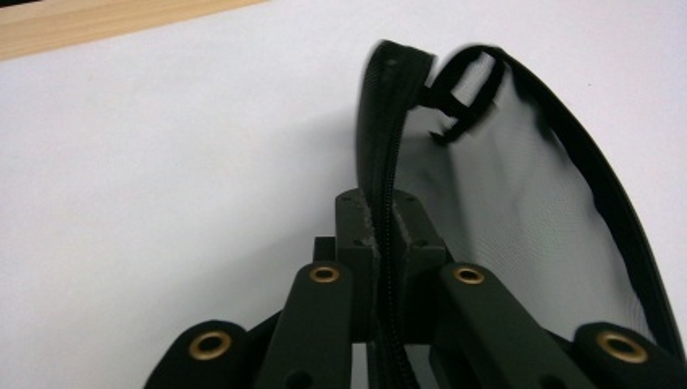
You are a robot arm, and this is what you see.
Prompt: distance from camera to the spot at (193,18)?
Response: 26.0 cm

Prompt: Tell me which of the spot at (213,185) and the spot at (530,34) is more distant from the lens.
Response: the spot at (530,34)

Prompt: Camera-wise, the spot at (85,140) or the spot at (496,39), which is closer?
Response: the spot at (85,140)

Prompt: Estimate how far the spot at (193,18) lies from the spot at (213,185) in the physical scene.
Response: 15.1 cm

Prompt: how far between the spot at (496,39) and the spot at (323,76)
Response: 14.3 cm

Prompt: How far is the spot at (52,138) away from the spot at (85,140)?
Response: 1.8 cm

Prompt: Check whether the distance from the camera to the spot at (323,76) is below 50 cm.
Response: yes

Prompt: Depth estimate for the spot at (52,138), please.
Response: 19.5 cm

